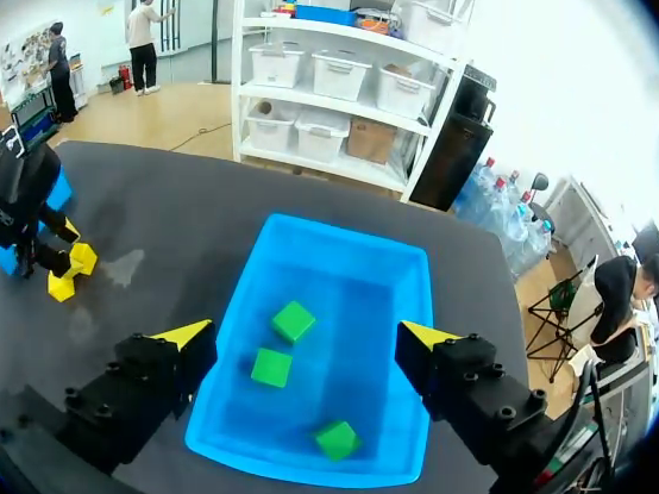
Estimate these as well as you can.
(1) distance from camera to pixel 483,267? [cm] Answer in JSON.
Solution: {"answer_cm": 36.8}
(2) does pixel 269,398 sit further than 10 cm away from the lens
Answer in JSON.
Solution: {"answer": true}
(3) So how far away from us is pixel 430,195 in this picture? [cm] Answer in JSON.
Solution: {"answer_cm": 152.4}
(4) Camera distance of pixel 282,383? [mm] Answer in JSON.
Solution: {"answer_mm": 191}
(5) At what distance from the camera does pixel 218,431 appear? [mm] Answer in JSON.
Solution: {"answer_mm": 167}
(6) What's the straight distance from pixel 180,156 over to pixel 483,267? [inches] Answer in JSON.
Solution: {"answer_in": 22.9}
